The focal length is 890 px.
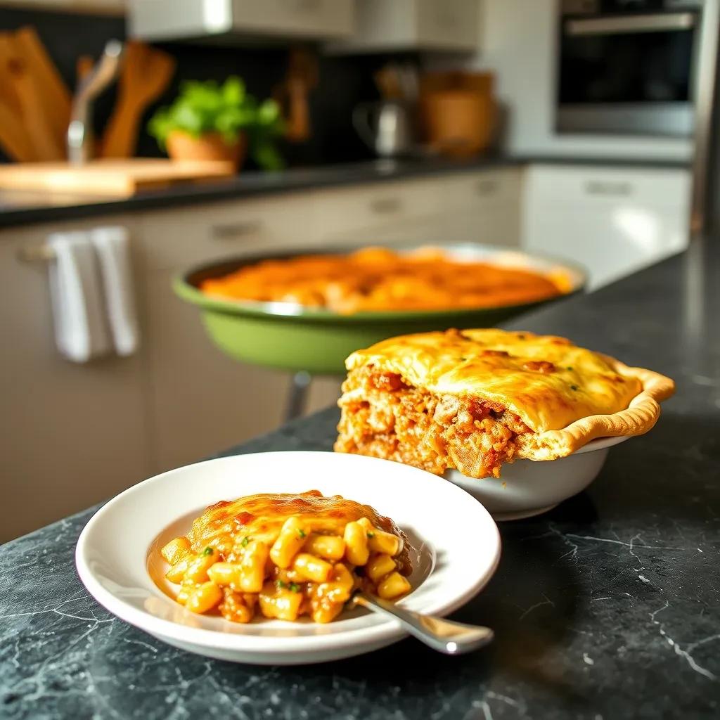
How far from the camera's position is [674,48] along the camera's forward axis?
3.82m

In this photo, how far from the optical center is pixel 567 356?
2.47ft

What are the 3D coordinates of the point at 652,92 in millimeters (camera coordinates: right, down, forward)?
(1296, -1184, 3939)

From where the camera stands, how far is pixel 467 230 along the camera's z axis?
3799mm

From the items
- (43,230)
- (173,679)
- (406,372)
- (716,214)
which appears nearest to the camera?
(173,679)

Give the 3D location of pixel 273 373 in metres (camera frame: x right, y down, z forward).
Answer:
(-0.28, 0.04, 2.87)

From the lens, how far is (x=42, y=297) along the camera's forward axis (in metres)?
2.19

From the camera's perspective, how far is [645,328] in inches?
50.2

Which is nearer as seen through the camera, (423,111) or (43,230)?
(43,230)

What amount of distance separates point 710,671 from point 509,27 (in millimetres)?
4320

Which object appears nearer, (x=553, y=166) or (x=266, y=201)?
(x=266, y=201)

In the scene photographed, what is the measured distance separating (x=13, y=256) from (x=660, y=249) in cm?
273

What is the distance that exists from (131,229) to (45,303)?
0.32 m

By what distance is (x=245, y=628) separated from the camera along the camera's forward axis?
0.49 metres

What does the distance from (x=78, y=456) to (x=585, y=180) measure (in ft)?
8.53

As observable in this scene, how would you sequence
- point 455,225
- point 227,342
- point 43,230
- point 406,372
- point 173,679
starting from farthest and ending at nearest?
1. point 455,225
2. point 43,230
3. point 227,342
4. point 406,372
5. point 173,679

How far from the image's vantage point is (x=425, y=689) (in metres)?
0.48

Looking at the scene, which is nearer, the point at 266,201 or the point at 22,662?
the point at 22,662

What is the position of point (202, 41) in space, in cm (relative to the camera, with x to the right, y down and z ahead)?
(-60, -122, 341)

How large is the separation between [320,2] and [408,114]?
3.12ft

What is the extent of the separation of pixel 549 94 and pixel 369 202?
5.38ft

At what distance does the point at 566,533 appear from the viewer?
2.20 ft

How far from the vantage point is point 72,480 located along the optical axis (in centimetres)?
234
